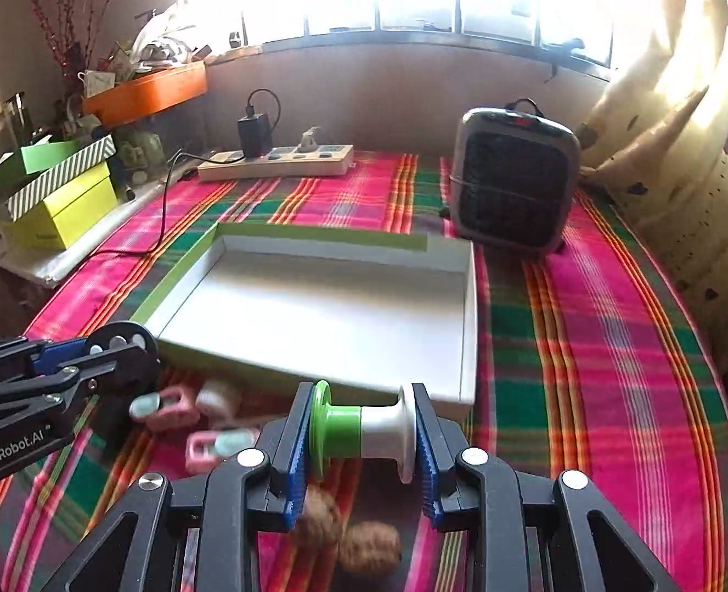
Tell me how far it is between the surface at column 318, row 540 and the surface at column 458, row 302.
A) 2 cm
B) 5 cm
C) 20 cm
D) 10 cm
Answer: C
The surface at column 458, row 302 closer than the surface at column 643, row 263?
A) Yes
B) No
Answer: A
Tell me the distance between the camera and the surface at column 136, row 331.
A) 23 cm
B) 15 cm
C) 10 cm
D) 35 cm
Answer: B
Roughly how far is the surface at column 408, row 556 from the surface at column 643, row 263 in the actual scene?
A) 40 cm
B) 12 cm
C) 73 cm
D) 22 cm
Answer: A
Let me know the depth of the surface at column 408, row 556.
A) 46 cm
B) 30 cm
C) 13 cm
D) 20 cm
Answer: C
